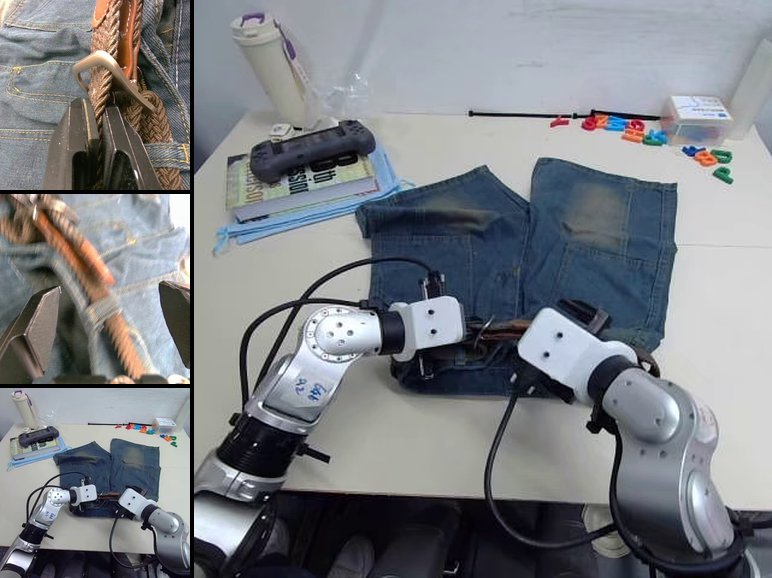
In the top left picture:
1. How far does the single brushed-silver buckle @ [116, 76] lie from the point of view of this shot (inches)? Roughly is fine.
I'd say 3 inches.
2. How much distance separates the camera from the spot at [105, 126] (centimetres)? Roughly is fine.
I'd say 7 centimetres.
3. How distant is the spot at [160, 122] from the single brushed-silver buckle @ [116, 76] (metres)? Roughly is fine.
Somewhere around 0.04 metres.
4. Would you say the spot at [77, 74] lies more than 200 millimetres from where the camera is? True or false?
False
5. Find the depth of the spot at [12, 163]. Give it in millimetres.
About 132 millimetres from the camera.
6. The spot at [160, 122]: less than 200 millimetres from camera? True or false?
True
